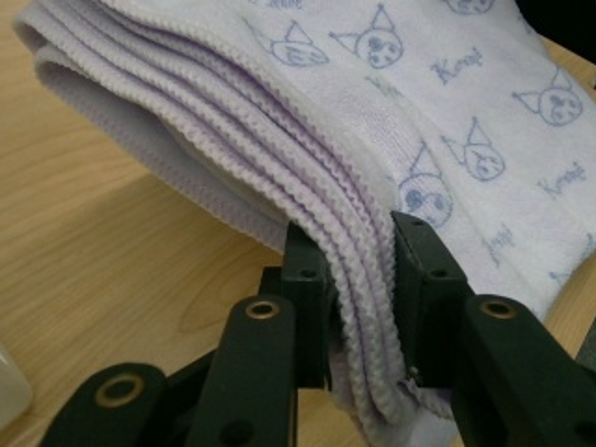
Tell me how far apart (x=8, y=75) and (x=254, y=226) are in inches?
8.24

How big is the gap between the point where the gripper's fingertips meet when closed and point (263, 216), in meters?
0.027

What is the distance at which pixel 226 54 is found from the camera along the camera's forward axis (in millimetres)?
87

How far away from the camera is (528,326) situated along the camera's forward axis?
0.065m

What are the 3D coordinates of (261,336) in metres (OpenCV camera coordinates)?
(-0.006, 0.018, 0.064)

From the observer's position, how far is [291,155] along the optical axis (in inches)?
3.41

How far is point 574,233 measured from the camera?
14.9 cm

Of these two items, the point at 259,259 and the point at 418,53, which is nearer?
the point at 418,53

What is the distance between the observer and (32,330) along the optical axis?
0.526 ft

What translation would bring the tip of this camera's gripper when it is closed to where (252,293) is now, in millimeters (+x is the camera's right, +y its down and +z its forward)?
(-34, 29, 68)

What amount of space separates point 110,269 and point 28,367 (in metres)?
0.046

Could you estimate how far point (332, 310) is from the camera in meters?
0.090

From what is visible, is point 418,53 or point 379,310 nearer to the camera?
point 379,310

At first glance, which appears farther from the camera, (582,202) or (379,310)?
(582,202)

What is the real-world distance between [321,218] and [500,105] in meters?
0.123

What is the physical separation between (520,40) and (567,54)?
0.722ft

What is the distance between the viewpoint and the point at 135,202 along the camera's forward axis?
7.84 inches

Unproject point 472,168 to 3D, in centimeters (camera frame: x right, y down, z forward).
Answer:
(6.8, -2.2, 15.6)

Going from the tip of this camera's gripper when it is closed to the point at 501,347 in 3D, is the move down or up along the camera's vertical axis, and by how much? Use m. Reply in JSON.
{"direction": "down", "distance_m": 0.017}

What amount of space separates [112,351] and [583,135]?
0.215 meters

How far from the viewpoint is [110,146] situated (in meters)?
0.218

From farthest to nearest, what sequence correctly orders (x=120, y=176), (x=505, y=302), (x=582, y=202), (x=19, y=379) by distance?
(x=120, y=176), (x=582, y=202), (x=19, y=379), (x=505, y=302)

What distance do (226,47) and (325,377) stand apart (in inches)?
2.84

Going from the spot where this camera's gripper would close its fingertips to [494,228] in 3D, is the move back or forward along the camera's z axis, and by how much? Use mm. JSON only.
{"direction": "forward", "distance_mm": 34}

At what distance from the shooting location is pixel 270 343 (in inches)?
2.46

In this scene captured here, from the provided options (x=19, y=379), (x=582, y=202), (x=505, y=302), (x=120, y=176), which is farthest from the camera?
(x=120, y=176)

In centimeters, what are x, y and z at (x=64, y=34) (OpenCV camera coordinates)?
(-5.2, -4.2, 9.1)
